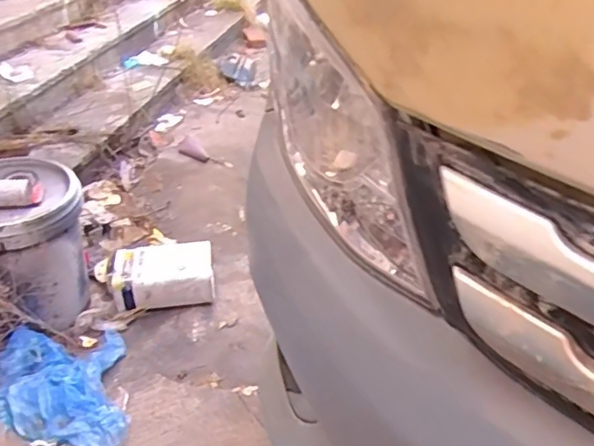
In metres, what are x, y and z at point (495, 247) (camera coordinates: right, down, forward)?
(0.117, 0.014, 0.333)

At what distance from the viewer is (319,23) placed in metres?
0.417

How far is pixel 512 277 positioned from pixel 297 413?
45.5 cm

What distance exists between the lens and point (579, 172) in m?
0.293

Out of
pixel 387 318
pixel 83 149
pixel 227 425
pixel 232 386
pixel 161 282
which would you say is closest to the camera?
pixel 387 318

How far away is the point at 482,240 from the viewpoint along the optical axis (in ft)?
1.118

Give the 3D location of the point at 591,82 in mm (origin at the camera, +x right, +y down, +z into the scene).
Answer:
(139, -66, 268)

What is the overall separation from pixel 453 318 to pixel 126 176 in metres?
1.999

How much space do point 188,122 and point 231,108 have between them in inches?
9.80

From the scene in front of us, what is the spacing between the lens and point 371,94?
0.387 metres

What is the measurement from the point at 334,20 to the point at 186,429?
1023 mm

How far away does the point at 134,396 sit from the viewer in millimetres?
1283

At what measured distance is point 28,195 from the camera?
1.331 metres

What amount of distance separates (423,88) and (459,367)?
0.657ft

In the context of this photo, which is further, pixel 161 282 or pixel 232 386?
pixel 161 282

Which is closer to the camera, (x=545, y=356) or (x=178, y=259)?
(x=545, y=356)

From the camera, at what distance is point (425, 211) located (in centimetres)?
39.2

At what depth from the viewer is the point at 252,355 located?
1407mm

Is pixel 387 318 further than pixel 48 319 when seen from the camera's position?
No

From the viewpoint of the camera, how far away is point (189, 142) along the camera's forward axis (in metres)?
2.363

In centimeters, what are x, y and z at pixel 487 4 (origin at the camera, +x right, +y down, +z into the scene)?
(9.8, -11.2, 29.0)

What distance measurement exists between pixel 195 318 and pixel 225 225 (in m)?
0.457

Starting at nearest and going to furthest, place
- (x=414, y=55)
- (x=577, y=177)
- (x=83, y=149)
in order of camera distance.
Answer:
(x=577, y=177) → (x=414, y=55) → (x=83, y=149)
